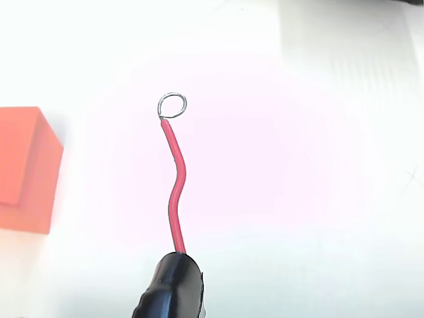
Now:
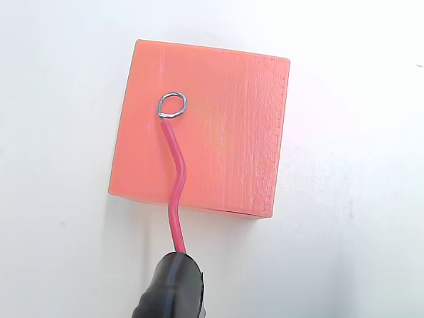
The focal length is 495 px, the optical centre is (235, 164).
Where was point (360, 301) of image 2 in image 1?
[126, 295]
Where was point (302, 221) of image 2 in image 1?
[80, 234]
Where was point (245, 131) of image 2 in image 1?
[8, 154]
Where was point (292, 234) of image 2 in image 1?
[72, 243]
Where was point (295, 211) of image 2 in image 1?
[75, 227]
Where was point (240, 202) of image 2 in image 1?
[2, 195]
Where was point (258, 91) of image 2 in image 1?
[18, 130]
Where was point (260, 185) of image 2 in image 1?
[13, 185]
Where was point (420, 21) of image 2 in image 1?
[186, 78]
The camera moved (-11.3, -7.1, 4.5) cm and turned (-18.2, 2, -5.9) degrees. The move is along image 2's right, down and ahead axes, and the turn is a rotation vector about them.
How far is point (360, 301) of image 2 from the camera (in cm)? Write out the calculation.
Match in image 1: (126, 295)
Lens distortion: too large to triangulate
Depth by eye ≈ 18.4 cm
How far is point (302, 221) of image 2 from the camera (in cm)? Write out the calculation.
Match in image 1: (80, 234)
Lens distortion: too large to triangulate
Depth by eye ≈ 18.8 cm
